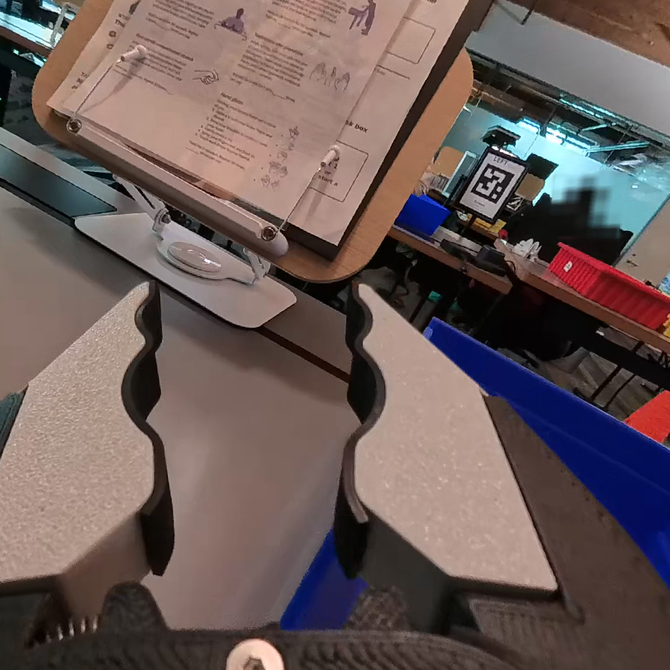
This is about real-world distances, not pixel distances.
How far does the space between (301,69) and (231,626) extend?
40.2 cm

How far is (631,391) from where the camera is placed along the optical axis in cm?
456.1

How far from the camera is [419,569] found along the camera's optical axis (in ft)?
0.22

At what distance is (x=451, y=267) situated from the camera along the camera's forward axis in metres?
1.68

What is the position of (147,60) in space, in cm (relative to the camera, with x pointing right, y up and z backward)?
(-16.6, 24.1, -40.3)

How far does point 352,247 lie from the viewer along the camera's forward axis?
0.40 meters

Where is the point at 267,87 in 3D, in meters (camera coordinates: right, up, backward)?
(-0.060, 0.209, -0.405)

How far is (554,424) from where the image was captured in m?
0.38

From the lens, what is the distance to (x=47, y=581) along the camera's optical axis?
0.06 metres

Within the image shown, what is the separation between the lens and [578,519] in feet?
0.25

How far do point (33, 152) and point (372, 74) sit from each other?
47.4cm

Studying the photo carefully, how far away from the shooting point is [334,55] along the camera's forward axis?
41.2 centimetres

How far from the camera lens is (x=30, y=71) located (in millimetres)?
1721

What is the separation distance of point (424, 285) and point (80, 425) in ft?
5.50

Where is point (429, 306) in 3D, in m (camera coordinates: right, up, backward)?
(0.555, 0.196, -3.263)
